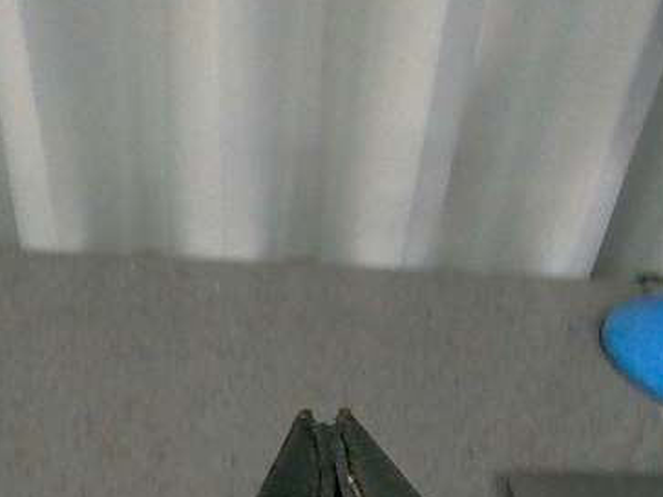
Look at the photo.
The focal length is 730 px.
Which is nearer to us in this shot, the surface at (x=212, y=8) or the surface at (x=488, y=178)? The surface at (x=212, y=8).
Which is nearer to us in this shot, the surface at (x=532, y=455) or the surface at (x=448, y=88)? The surface at (x=532, y=455).
How far from the camera would you say the surface at (x=320, y=165) is (inches)? 23.8 inches.
Find the distance between the surface at (x=147, y=103) and the camera. (Unit: inches) 22.4 inches.
Can you tell how far the surface at (x=378, y=161) is from the camera (inches)? 23.4 inches.
